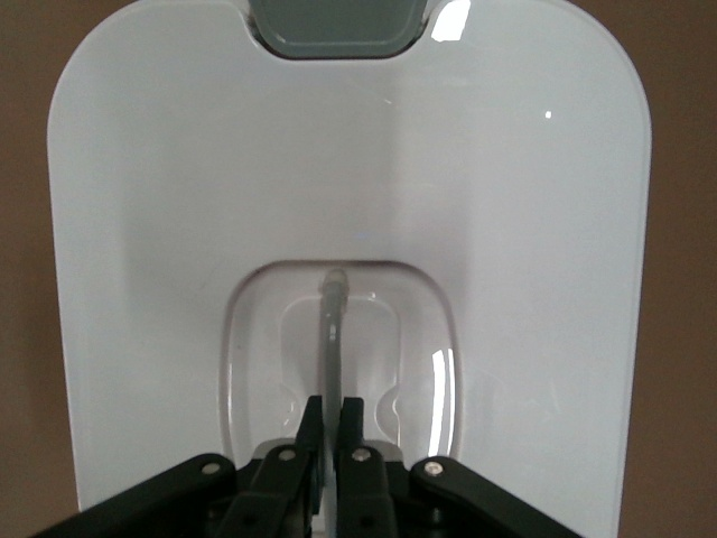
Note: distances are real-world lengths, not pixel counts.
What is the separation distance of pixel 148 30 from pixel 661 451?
457 mm

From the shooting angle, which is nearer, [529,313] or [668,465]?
[529,313]

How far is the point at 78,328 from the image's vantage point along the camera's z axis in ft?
0.57

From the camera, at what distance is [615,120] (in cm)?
15.7

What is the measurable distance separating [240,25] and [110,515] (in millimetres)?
154

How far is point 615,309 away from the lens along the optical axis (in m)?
0.17

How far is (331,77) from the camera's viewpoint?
0.16 meters

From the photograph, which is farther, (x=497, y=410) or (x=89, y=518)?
(x=497, y=410)

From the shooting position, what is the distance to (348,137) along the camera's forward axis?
0.524ft

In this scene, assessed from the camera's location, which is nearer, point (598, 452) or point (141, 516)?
point (141, 516)

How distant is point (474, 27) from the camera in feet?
0.50

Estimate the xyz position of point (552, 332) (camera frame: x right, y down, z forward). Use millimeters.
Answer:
(74, 23, 168)

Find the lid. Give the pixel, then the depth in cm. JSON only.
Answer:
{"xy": [169, 224], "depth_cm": 16.9}

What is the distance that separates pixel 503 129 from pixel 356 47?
0.06 metres

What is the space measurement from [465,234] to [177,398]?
0.441ft

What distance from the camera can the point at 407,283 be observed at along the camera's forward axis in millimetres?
170

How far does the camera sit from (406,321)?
17.2 centimetres

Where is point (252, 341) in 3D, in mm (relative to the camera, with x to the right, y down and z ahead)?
(-45, 28, 177)
